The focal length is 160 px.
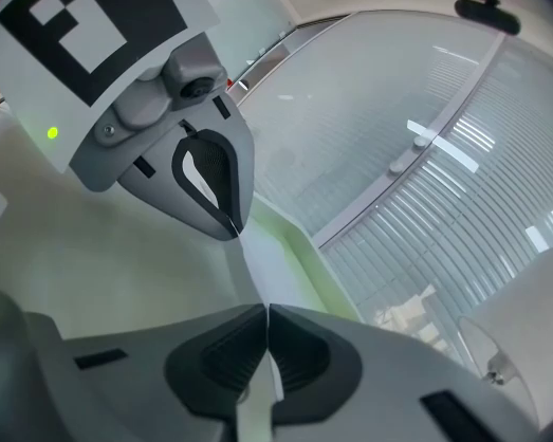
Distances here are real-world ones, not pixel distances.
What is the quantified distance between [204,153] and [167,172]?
0.042 m

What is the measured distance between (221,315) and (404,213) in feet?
1.243

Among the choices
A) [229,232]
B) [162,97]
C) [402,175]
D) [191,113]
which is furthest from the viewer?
[402,175]

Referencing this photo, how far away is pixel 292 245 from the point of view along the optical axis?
1.119 feet

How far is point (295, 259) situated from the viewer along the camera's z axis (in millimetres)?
319

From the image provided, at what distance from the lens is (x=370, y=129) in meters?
0.383

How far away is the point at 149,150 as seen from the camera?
0.067m

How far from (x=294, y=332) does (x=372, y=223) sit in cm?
33.4

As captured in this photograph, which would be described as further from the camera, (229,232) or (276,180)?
(276,180)

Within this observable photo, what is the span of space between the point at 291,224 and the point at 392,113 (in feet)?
1.429

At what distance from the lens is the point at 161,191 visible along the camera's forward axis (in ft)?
0.263

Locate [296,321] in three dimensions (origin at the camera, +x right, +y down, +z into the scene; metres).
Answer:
(0.011, 0.055, 0.077)

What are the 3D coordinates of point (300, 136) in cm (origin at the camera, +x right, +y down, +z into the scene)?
(8.7, -29.6, 52.6)

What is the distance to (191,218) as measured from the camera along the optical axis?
102 mm

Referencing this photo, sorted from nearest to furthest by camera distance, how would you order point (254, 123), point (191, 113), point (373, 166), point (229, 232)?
1. point (191, 113)
2. point (229, 232)
3. point (373, 166)
4. point (254, 123)

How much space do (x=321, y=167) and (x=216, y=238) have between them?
0.403m

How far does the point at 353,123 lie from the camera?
1.376ft

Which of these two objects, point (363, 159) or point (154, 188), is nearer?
point (154, 188)

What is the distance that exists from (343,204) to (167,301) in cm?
38.7

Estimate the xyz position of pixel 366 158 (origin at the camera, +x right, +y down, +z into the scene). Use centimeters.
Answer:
(23.3, -16.3, 37.2)

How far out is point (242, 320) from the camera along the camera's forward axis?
7.9cm

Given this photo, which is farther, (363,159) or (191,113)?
(363,159)

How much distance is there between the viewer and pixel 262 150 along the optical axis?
2.038 ft
